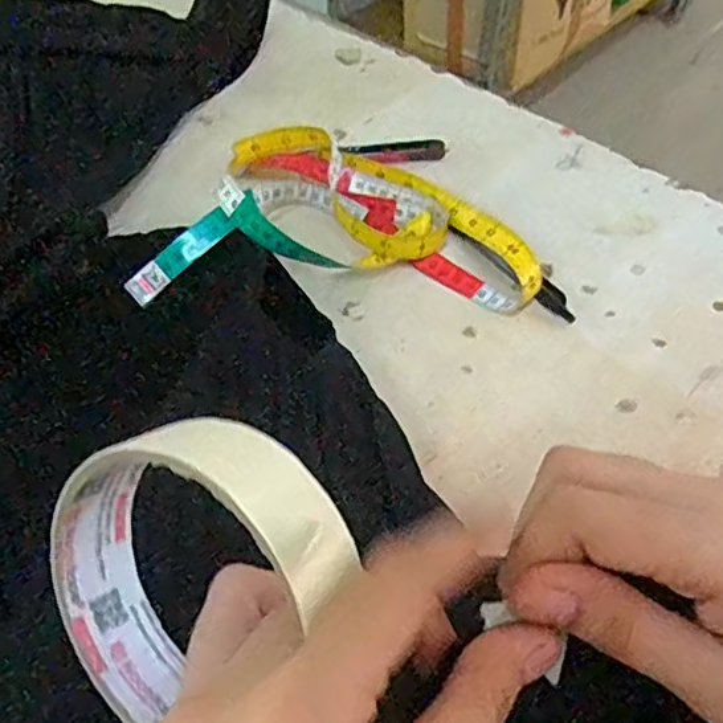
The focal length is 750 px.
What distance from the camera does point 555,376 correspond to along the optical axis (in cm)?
45.7

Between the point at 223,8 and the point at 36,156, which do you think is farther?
the point at 223,8

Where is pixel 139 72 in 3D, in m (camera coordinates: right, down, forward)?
(-0.192, -0.250, 0.652)

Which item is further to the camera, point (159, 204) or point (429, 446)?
point (159, 204)

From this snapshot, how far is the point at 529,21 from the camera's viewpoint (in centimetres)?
154.2

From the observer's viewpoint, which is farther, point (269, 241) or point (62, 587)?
point (269, 241)

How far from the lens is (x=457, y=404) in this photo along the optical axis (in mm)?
445

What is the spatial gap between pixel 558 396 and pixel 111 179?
371 millimetres

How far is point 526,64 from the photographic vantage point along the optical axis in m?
1.60

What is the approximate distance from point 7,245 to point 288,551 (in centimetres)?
43.4

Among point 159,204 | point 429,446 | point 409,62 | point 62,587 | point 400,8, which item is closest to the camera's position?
point 62,587

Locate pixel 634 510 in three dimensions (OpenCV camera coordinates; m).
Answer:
(0.068, 0.037, 0.187)

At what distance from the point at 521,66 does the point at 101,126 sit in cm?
121.9

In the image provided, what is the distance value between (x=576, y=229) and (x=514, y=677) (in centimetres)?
41.3

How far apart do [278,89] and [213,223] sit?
0.22 metres

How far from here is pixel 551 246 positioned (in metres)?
0.52

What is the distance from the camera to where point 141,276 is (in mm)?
490

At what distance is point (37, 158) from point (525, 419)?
414 millimetres

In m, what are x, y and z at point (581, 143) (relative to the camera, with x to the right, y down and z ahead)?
(0.173, -0.171, 0.592)

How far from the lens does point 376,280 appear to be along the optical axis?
1.665 feet

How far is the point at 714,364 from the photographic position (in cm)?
45.7

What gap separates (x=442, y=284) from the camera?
508mm

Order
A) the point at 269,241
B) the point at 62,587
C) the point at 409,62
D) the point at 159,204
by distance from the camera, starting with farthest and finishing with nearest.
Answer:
the point at 409,62 > the point at 159,204 > the point at 269,241 > the point at 62,587
